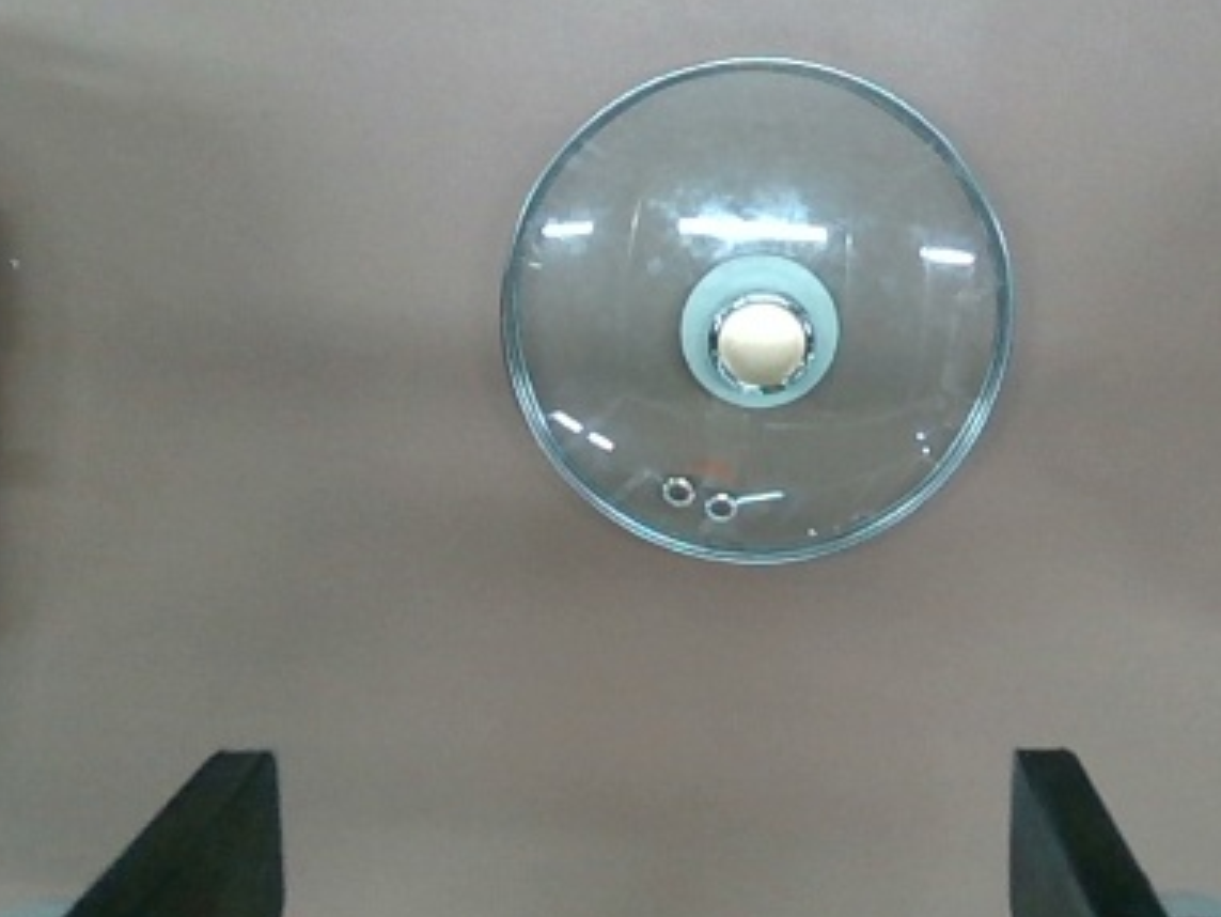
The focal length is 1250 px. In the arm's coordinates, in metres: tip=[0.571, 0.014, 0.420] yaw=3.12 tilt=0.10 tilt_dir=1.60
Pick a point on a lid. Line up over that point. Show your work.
Lid: at (757, 280)
Where the gripper would land: (700, 281)
Gap right in the image: about 0.026 m
Gap up in the image: about 0.001 m
Image right, in the arm's axes = (cos(yaw), sin(yaw)) = (cos(3.12), sin(3.12)) = (-1.000, 0.022)
Image up, in the arm's axes = (-sin(yaw), cos(yaw)) = (-0.022, -1.000)
Move = gap right * image right + gap up * image up = 0.026 * (-1.000, 0.022) + 0.001 * (-0.022, -1.000) = (-0.026, 0.000) m
Target = tip + move = (0.571, 0.014) + (-0.026, 0.000) = (0.545, 0.014) m
Distance to move = sqrt((-0.026)^2 + 0.000^2) = 0.026 m
Lined up already (within 0.02 m)? 0.026 >= 0.02, so no
